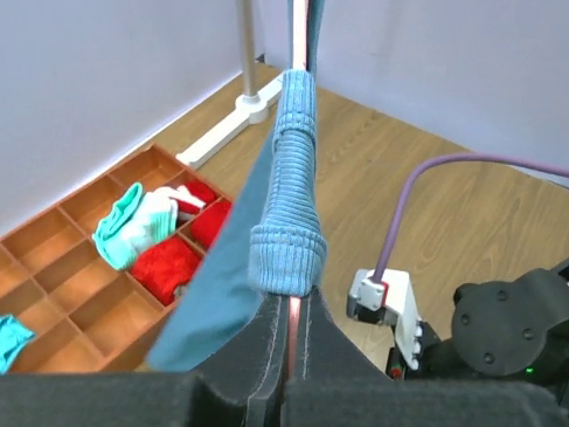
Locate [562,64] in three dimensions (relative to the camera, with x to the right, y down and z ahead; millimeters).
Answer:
(406, -217, 645)

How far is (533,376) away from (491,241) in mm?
422

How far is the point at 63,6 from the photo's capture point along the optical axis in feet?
2.057

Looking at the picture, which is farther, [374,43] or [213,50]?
[213,50]

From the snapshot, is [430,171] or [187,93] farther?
[187,93]

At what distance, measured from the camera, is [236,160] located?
782 millimetres

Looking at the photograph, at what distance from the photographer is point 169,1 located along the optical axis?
0.757 meters

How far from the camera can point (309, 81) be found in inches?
5.36

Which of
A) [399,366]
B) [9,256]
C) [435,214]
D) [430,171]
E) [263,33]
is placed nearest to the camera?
[399,366]

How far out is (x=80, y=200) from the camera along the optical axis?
69.1 centimetres

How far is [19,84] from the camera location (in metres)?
0.622

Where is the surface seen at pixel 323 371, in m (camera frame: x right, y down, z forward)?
(0.007, 0.027, 0.078)

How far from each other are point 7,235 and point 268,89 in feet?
1.615

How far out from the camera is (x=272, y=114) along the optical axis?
0.858 m

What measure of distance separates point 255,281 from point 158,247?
1.605 ft

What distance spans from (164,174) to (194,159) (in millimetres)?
55

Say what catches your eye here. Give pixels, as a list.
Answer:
- pink hanger [299,8]

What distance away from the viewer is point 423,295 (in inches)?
23.39
